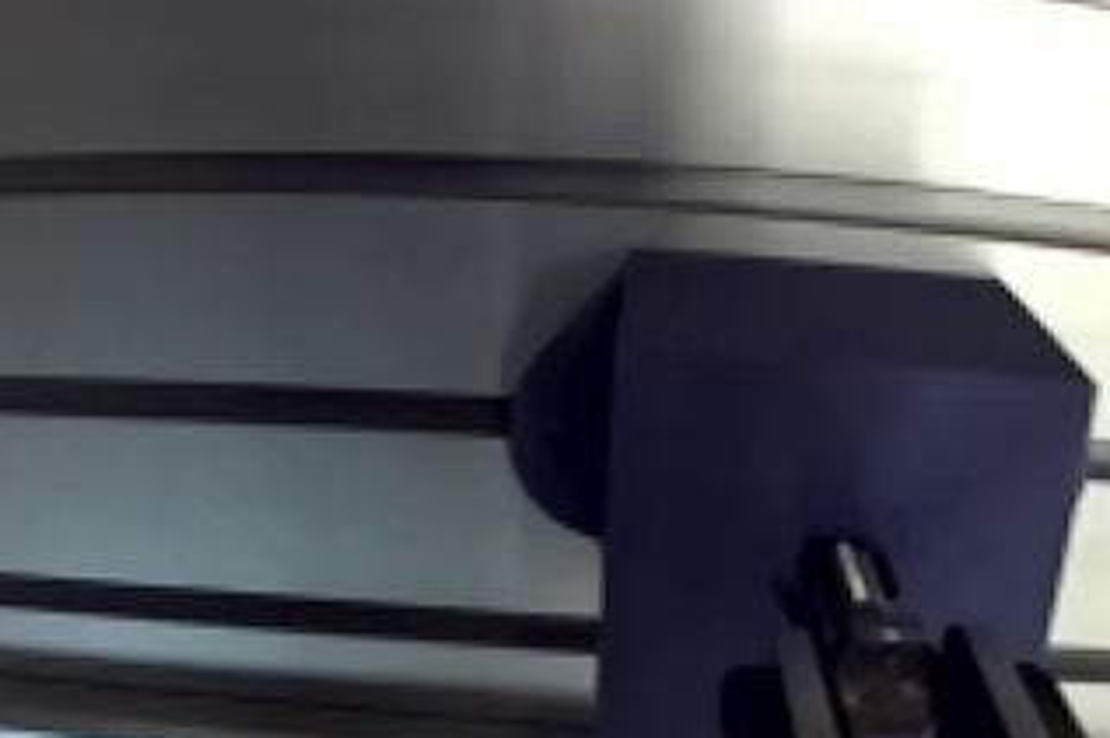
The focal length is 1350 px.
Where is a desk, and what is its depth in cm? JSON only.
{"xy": [50, 271], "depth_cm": 26.4}
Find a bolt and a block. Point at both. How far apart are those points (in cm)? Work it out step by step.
Bolt: at (859, 624), depth ≈ 18.5 cm
Block: at (747, 442), depth ≈ 20.5 cm
Gap across the image ≈ 3.0 cm
Depth gap = 20.5 - 18.5 = 2.0 cm
Straight-line distance = sqrt(gap across the image^2 + depth gap^2) = sqrt(3.0^2 + 2.0^2) = 3.6 cm
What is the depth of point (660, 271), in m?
0.244
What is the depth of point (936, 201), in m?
0.258
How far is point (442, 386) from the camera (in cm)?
27.4
